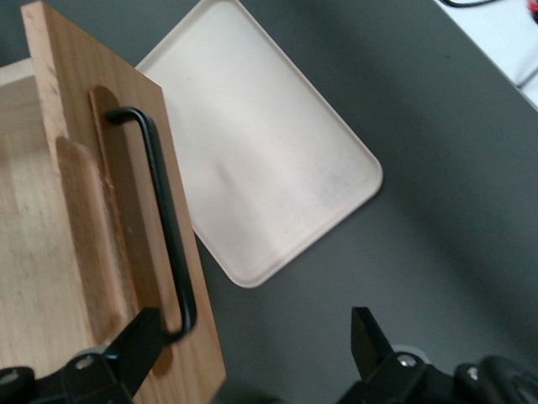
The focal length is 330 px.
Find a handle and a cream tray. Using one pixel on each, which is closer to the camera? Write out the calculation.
Handle: pixel (165, 219), depth ≈ 18.7 cm
Cream tray: pixel (270, 144), depth ≈ 47.3 cm
Compare the depths: 18.7 < 47.3
Closer: handle
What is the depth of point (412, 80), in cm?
43.1
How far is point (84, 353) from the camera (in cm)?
10.4
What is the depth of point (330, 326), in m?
0.460
